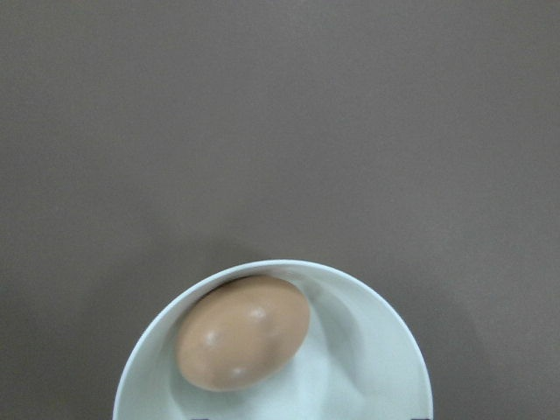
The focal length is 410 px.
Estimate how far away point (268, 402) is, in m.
0.188
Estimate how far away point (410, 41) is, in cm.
21.3
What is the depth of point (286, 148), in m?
0.203
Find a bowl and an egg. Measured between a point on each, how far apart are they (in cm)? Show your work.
Bowl: pixel (356, 367), depth: about 18.0 cm
Egg: pixel (246, 328), depth: about 15.2 cm
Difference in the image plane: about 5.3 cm
Depth difference = 18.0 - 15.2 = 2.8 cm
Distance = sqrt(difference in the image plane^2 + depth difference^2) = sqrt(5.3^2 + 2.8^2) = 6.0 cm
